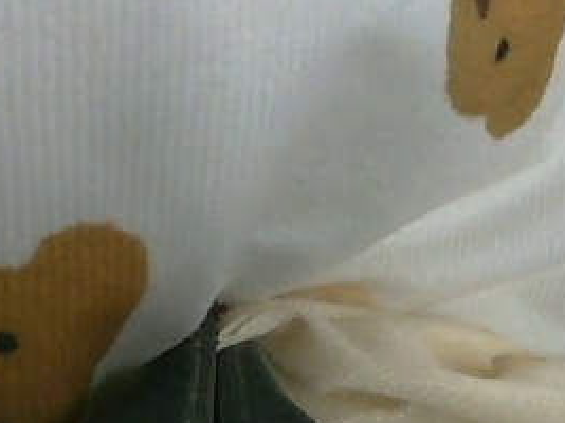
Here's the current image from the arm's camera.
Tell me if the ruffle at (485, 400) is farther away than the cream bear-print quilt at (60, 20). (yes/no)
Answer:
Yes
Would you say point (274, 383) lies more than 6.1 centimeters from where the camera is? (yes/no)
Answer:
Yes
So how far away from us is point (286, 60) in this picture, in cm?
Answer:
9.6 centimeters
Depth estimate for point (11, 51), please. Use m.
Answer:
0.079 meters
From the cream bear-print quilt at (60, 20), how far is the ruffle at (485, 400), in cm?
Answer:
9.0 centimeters
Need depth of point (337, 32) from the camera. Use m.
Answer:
0.100 meters
